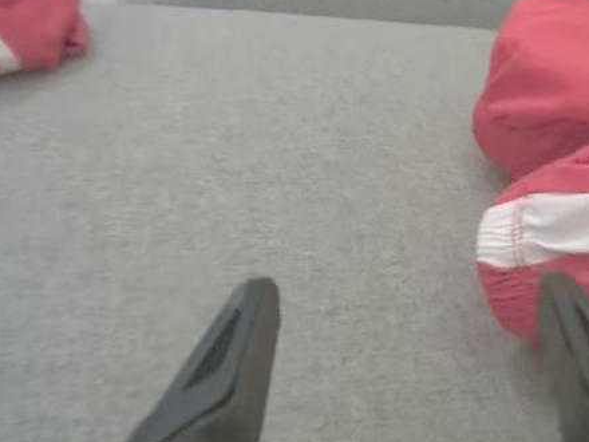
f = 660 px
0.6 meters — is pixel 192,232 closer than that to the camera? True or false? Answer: True
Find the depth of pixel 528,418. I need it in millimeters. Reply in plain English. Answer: The range from the camera to pixel 528,418 is 193 millimeters.
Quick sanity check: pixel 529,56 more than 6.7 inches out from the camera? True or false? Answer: True
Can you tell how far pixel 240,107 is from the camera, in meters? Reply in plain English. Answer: Measured from the camera, pixel 240,107 is 0.314 meters away.
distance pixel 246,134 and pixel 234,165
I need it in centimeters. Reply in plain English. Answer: The segment joining pixel 246,134 and pixel 234,165 has a length of 2.4 centimeters.
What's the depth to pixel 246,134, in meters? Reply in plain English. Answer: The range from the camera to pixel 246,134 is 0.295 meters.
